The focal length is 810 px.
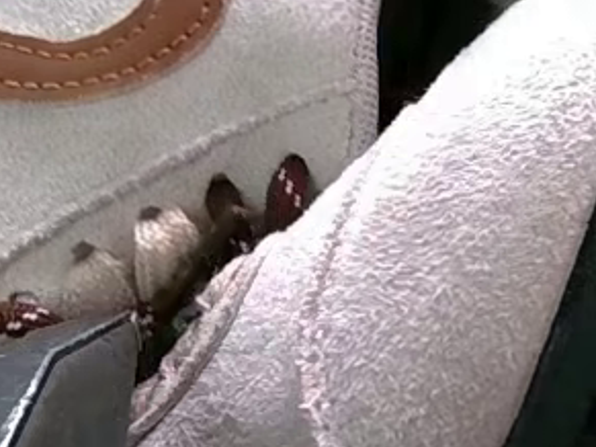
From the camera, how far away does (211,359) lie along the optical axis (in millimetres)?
96

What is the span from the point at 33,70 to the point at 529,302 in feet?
0.232

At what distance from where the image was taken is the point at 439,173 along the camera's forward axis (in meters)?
0.091

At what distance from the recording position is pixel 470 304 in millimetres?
85

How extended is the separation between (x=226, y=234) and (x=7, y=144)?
0.100 ft

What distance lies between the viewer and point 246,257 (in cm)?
10.5

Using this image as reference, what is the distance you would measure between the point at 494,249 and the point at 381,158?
1.8cm

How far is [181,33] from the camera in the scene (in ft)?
0.370

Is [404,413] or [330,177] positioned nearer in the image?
[404,413]

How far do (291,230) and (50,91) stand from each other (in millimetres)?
38

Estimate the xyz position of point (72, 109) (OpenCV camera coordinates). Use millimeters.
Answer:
(-29, -15, 110)

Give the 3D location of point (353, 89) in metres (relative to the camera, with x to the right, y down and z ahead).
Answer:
(0.008, -0.019, 0.118)

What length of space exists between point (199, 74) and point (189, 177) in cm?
1.4

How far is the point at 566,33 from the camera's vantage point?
0.318 feet

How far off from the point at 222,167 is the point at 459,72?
0.035 m

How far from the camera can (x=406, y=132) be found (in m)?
0.096

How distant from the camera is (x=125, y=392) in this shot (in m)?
0.099

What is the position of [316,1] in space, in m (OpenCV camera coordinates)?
(0.003, -0.031, 0.117)

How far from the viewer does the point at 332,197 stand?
9.8 cm
